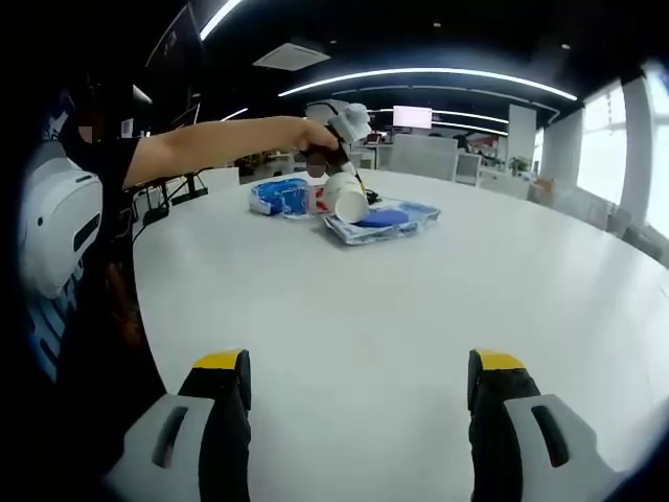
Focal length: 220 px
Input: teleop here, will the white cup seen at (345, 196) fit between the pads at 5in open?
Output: Yes
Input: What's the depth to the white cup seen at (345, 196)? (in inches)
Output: 12.9
